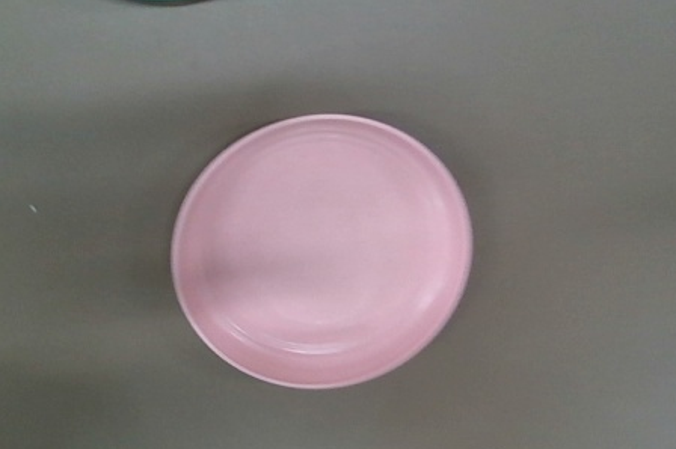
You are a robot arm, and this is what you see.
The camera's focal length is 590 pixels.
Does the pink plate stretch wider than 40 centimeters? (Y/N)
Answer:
N
